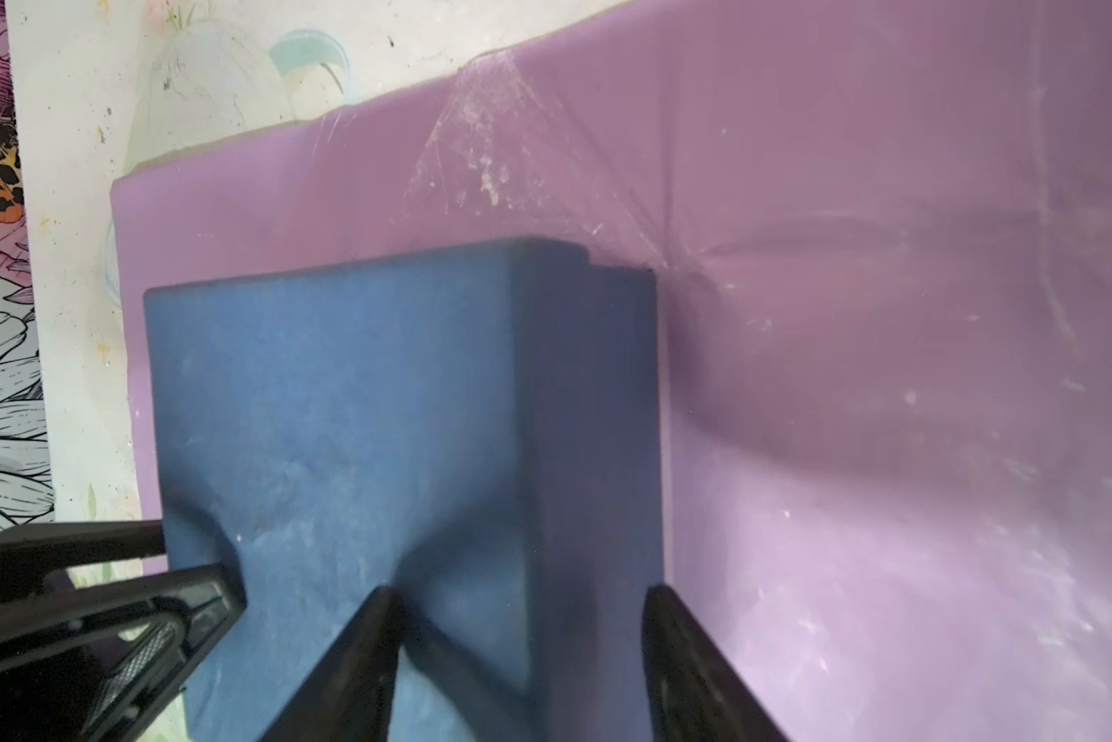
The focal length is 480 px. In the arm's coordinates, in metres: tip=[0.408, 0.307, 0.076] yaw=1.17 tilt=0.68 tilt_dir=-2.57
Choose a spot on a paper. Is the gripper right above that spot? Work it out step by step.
Paper: at (923, 331)
Spot straight below the gripper: (517, 614)
Gap right in the picture ≈ 0.066 m
Gap up in the picture ≈ 0.050 m
Picture right, in the arm's axes = (cos(yaw), sin(yaw)) = (cos(1.17), sin(1.17)) = (0.390, 0.921)
Picture up, in the arm's axes = (-sin(yaw), cos(yaw)) = (-0.921, 0.390)
Move = gap right * picture right + gap up * picture up = 0.066 * (0.390, 0.921) + 0.050 * (-0.921, 0.390) = (-0.020, 0.080) m
Goal = tip + move = (0.408, 0.307) + (-0.020, 0.080) = (0.388, 0.387) m
Length of the move = sqrt((-0.020)^2 + 0.080^2) = 0.082 m
Lined up (within 0.02 m)? 0.082 >= 0.02, so no
